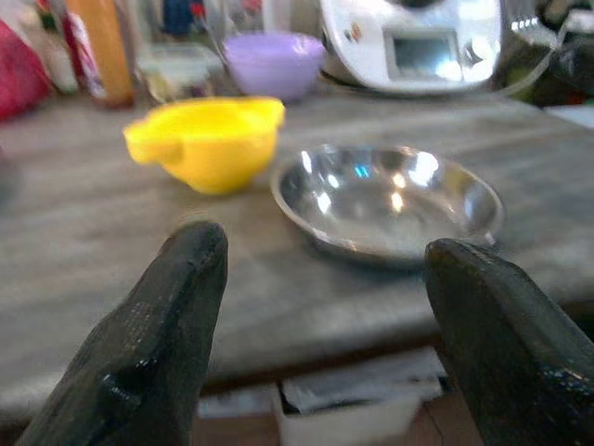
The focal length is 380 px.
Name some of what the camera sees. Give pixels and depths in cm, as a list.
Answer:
- yellow bowl [209,139]: 27.5 cm

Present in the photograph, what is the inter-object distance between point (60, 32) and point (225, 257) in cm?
58.4

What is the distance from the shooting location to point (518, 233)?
0.914 ft

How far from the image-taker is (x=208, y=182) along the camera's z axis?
0.302 meters

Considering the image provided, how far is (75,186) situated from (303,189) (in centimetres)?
20.3

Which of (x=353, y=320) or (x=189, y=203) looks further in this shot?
(x=189, y=203)

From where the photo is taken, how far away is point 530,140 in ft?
1.474

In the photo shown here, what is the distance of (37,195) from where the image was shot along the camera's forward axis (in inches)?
12.47

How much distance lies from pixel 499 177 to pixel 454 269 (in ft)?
1.039

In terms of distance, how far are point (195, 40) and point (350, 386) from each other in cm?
67.3

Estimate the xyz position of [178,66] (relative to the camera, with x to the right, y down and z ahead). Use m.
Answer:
(-0.153, -0.199, 0.481)

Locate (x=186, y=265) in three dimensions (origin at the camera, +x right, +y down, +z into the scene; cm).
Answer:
(-2.2, 0.9, 7.5)

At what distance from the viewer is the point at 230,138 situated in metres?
0.278

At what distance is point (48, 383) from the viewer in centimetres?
17.6

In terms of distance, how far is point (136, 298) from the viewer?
0.066 m

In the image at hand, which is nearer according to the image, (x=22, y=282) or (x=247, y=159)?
(x=22, y=282)

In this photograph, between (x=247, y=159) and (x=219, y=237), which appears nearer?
(x=219, y=237)

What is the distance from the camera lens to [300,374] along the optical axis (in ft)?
0.660
